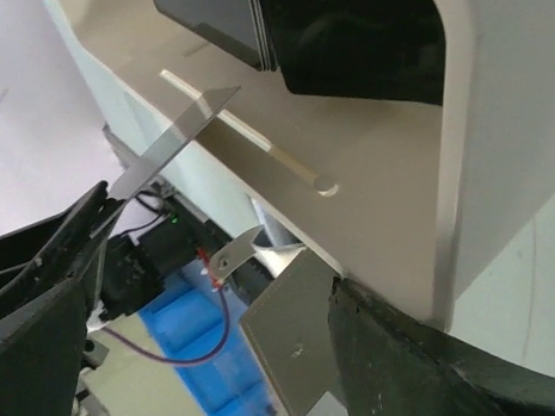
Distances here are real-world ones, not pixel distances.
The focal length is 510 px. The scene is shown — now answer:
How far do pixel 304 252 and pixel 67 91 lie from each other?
2.040 feet

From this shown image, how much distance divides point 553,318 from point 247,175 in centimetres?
11.8

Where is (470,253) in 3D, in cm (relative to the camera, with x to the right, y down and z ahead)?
(3.8, 0.9, 10.8)

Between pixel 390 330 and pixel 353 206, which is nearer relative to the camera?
pixel 390 330

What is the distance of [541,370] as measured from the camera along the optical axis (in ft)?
0.698

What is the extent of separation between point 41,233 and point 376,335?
14.0 cm

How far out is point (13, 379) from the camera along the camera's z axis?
86mm

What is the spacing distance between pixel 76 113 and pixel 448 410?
816mm

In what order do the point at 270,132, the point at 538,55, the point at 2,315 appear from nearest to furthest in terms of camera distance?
the point at 538,55 → the point at 2,315 → the point at 270,132

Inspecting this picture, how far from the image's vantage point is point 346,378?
13.3cm

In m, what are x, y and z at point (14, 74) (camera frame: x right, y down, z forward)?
(-0.385, -0.197, 0.714)

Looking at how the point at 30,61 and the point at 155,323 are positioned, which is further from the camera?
the point at 155,323

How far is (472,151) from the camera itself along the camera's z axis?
8.5cm

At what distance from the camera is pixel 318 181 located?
6.56 inches

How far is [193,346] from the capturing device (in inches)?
31.94

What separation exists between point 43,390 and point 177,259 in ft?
1.672

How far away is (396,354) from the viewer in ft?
0.324

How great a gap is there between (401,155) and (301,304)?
153mm

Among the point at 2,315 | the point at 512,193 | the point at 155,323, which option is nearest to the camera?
the point at 512,193

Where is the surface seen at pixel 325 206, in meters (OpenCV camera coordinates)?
(0.014, 0.000, 0.161)

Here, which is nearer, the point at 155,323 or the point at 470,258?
the point at 470,258

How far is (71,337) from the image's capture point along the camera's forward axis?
12.3cm

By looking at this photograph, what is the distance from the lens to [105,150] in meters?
0.854
